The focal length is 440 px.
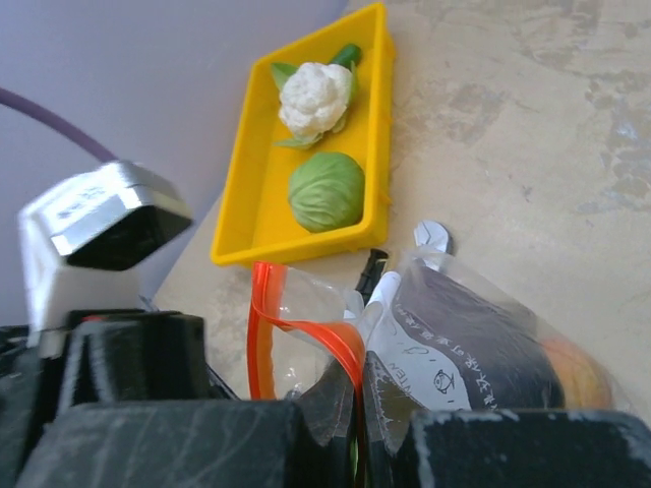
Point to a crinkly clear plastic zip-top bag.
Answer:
(404, 306)

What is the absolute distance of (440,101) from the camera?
56.2 centimetres

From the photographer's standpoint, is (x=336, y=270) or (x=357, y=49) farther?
(x=357, y=49)

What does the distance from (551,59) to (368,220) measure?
28.8 cm

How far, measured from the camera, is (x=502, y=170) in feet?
1.542

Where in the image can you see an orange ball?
(578, 373)

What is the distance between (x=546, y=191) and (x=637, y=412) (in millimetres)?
217

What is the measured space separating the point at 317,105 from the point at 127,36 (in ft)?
0.891

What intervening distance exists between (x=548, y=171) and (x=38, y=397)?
450 millimetres

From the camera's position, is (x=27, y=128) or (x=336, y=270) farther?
(x=27, y=128)

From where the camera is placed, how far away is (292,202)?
0.530 metres

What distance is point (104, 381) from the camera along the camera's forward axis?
165 millimetres

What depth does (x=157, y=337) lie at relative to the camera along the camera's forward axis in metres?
0.191

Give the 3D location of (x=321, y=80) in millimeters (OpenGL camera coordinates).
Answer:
(-4, 219, -598)

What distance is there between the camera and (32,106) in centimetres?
58.0

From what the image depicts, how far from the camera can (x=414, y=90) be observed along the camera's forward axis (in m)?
0.599

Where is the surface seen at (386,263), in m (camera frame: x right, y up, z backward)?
(0.069, -0.022, -0.495)

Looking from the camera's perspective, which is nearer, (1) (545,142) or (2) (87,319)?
(2) (87,319)

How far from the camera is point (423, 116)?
56.9cm
